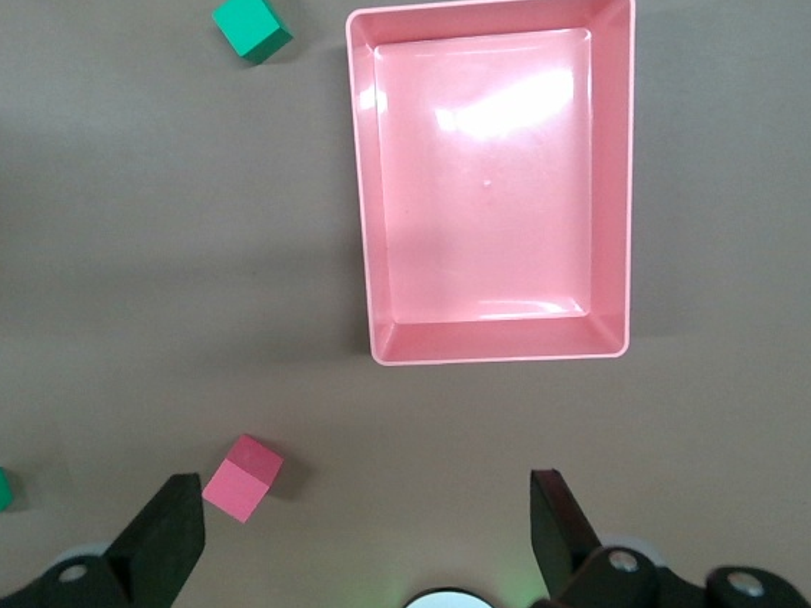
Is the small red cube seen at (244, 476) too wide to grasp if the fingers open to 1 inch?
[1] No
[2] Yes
[2]
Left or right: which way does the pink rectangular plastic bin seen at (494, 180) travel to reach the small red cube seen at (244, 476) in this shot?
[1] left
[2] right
[1]
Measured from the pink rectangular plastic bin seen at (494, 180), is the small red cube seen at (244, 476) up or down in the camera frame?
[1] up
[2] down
[2]
